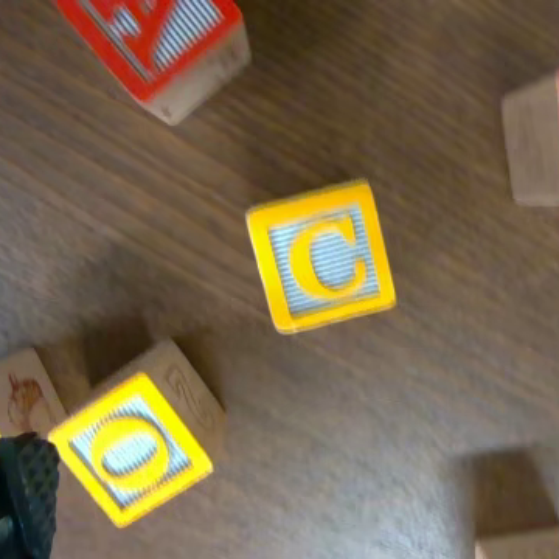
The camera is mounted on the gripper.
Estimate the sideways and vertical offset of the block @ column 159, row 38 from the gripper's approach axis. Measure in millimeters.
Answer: left by 31 mm, up by 72 mm
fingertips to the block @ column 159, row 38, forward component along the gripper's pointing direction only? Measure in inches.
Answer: 2 in
